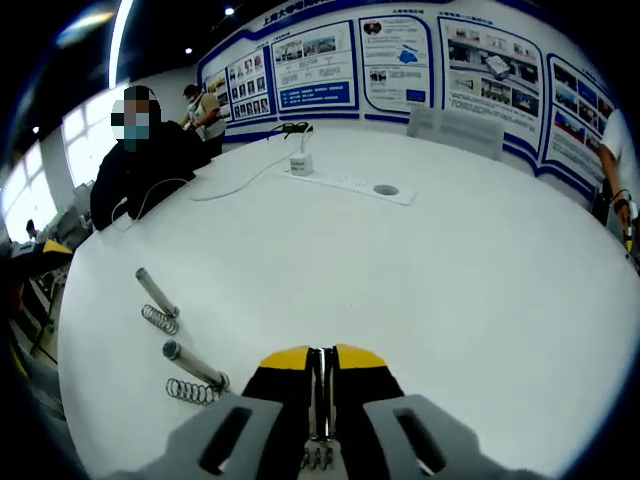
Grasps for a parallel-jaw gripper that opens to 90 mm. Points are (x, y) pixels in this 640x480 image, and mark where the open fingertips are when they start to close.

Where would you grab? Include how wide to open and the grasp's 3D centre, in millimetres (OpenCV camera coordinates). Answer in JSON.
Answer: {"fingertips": [[186, 389], [210, 348]], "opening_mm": 34, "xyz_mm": [-78, 75, 96]}

